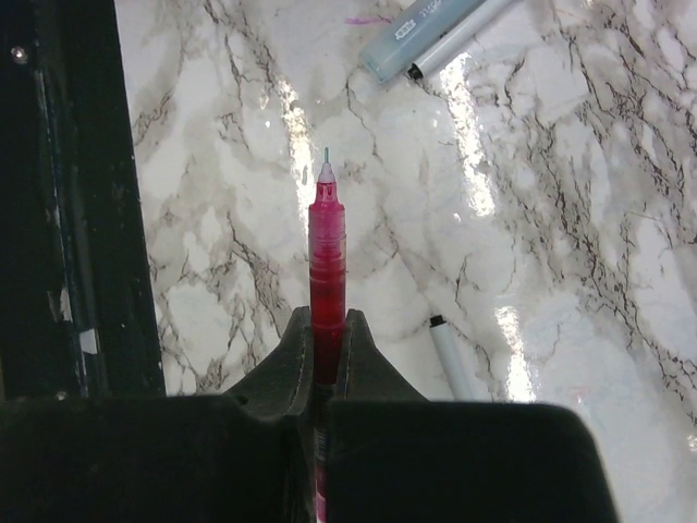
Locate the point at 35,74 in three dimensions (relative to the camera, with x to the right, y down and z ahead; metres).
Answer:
(-0.220, -0.132, 0.295)

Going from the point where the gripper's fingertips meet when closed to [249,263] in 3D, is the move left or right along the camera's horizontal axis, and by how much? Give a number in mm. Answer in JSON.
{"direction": "left", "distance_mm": 56}

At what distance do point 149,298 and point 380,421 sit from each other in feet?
0.91

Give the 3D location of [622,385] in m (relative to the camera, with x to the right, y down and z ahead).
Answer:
(0.141, 0.063, 0.220)

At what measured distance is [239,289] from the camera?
263 millimetres

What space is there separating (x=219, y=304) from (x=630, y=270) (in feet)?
0.76

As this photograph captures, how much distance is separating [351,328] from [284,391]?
4.5cm

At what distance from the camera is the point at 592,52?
226 mm

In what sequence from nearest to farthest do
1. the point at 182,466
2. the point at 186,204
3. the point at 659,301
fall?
the point at 182,466 → the point at 659,301 → the point at 186,204

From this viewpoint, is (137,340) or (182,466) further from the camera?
(137,340)

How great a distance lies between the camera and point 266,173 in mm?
261

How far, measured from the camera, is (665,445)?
8.46 inches

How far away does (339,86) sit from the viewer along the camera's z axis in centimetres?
25.3

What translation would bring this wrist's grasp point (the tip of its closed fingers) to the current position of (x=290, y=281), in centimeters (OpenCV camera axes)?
(-3.1, -0.9, 10.8)

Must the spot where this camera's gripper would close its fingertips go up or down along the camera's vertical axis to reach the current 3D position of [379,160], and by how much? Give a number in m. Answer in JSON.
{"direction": "up", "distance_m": 0.079}

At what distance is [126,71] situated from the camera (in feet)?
0.93

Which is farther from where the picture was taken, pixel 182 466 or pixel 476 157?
pixel 476 157

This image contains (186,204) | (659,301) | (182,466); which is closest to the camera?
(182,466)

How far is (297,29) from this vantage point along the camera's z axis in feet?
0.85

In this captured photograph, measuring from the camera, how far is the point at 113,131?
11.18 inches

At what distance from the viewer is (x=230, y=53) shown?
26.8 centimetres

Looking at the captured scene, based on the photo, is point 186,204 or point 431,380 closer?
point 431,380

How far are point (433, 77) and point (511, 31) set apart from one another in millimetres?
48

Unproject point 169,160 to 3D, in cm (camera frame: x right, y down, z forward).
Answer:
(-11.8, -6.7, 27.5)

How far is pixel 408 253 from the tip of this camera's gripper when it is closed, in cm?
10.5

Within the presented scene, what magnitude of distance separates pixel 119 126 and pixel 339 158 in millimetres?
154

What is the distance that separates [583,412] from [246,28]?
0.30 meters
